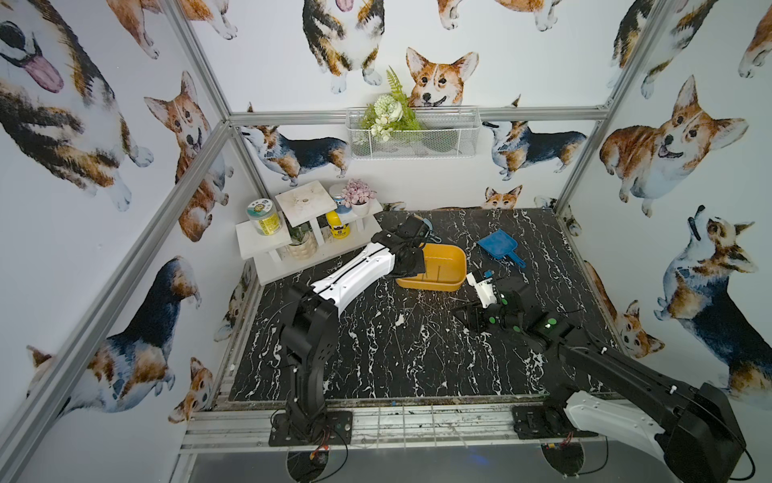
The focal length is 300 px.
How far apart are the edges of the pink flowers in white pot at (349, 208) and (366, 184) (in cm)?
9.4
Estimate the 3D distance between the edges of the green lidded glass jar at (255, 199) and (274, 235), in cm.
12.3
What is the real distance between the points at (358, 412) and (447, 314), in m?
0.37
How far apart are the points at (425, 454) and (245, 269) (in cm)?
80.5
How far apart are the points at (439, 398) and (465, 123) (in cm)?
81.2
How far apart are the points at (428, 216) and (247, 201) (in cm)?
65.5
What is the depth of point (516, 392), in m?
0.81
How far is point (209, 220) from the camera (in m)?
0.85
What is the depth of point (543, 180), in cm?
117.4
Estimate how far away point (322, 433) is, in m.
0.74
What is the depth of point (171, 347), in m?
0.71
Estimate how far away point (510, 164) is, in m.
1.12
